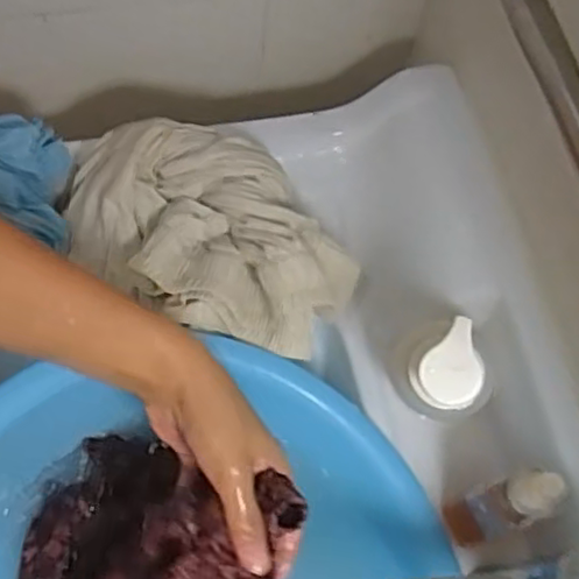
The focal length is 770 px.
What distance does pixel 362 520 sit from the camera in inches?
22.27

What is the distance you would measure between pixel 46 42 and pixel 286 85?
0.240 m

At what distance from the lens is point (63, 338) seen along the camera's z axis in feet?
1.392

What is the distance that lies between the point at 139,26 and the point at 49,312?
36.3 cm

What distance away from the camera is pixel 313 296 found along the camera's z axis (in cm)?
54.4

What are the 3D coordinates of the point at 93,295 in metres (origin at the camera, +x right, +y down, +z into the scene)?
(-0.111, 0.003, 0.422)

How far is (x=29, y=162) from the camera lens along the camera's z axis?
22.99 inches

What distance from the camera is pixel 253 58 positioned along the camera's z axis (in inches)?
28.73

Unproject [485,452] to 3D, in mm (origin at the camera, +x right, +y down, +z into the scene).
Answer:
(138, 116, 578)

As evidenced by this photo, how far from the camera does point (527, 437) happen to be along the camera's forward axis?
1.826 ft

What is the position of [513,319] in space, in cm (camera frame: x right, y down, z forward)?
(15.8, 2.0, 57.2)

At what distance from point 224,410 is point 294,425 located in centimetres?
14.3

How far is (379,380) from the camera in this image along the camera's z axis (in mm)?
625

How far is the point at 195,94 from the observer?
762mm

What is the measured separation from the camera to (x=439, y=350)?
17.62 inches
